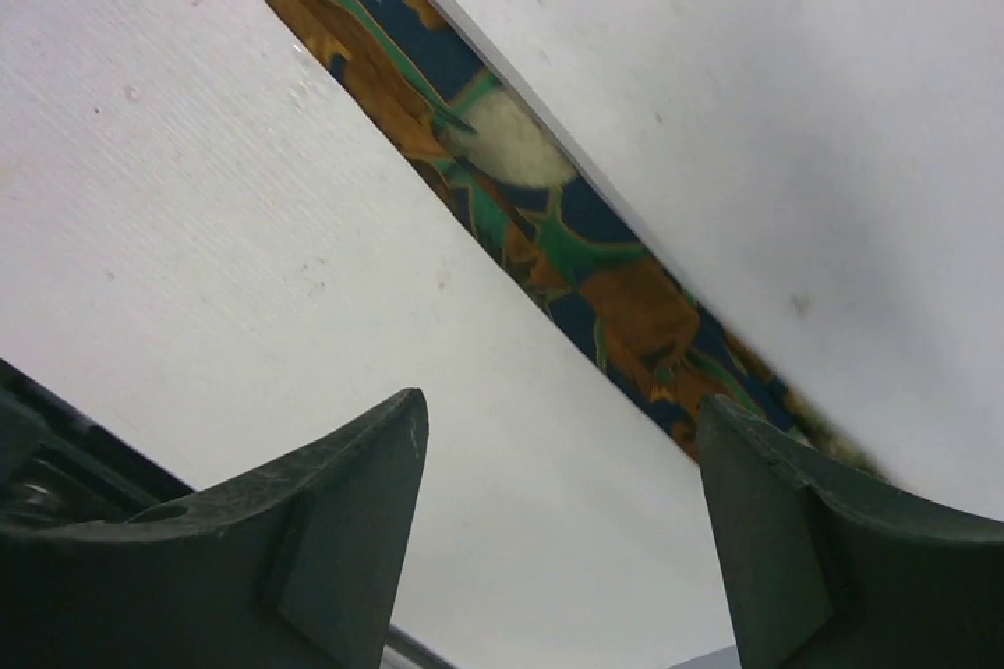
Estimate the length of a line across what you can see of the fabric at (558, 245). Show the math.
Real span ≈ 4.8 cm
Edge pixels: (518, 284), (604, 202)
Span in the image = √((604 − 518)² + (284 − 202)²) = 119 px
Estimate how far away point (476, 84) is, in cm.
20.4
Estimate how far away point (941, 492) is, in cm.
27.8
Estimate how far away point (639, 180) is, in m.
0.216
